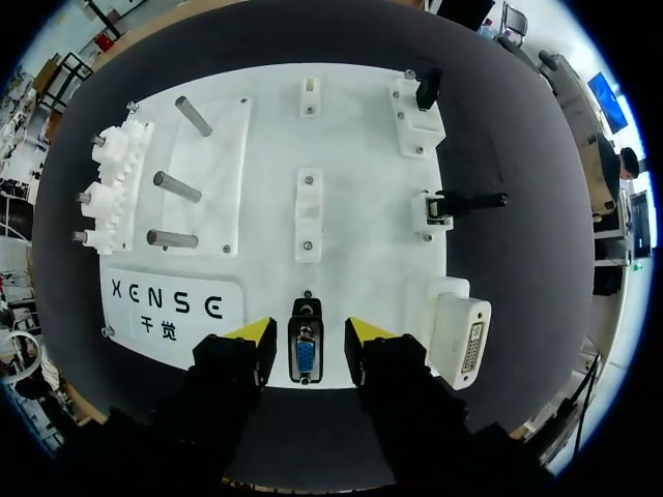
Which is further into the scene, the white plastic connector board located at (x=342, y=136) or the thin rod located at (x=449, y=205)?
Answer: The white plastic connector board
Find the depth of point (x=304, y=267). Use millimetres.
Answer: 133 mm
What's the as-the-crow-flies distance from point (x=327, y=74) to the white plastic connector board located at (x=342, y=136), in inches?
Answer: 2.6 in
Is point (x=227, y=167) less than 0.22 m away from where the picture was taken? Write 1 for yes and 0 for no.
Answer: 1
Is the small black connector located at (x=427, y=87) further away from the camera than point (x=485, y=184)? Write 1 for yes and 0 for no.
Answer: 0
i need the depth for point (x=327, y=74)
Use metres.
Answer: 0.141 m
